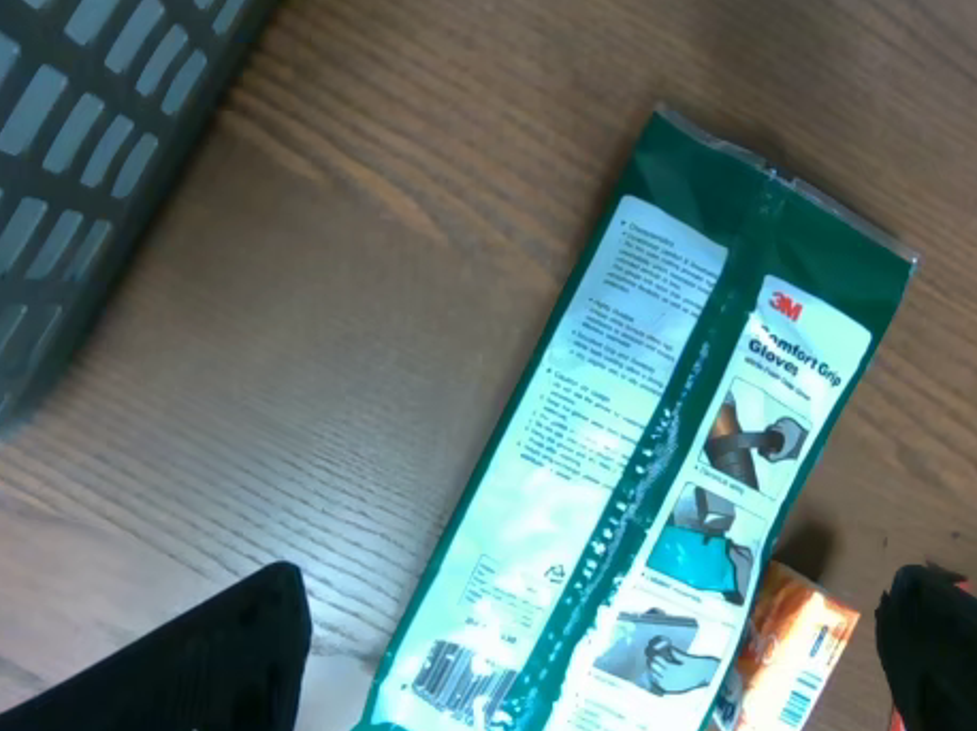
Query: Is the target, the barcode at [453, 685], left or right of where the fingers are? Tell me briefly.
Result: Left, judging by the image.
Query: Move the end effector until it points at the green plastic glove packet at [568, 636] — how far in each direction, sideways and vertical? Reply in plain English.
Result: 8 millimeters to the left and 152 millimeters down, then it's aligned.
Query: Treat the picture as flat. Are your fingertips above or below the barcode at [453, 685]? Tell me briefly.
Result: In the picture, the fingertips are above the barcode at [453, 685].
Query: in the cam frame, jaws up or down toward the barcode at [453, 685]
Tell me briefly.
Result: The gripper should go down.
